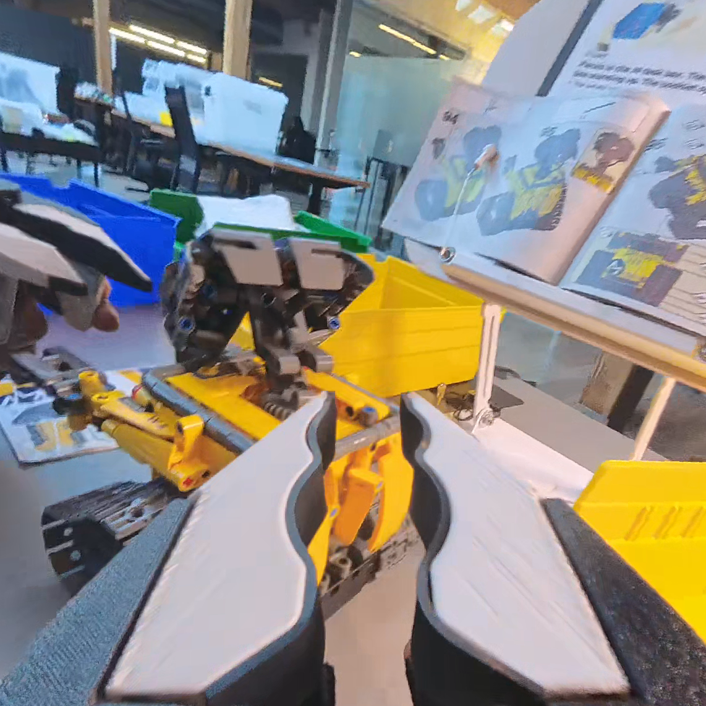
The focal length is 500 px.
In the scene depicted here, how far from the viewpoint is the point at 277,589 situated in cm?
7.1

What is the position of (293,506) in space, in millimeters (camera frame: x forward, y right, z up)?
(90, -11, -30)

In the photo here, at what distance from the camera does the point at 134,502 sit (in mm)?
190

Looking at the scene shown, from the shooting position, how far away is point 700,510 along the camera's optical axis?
279 mm

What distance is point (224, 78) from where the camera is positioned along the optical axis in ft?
13.698

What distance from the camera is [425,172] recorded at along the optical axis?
0.453 m

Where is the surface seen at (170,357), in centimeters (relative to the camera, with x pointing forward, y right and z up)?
(52.2, -18.3, -1.4)

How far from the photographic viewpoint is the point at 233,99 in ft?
13.887

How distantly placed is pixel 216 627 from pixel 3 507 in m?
0.286

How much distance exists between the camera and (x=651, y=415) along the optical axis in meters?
0.324

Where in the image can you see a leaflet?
[51, 426]

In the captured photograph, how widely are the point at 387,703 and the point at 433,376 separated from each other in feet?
1.302

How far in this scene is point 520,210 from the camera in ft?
1.199
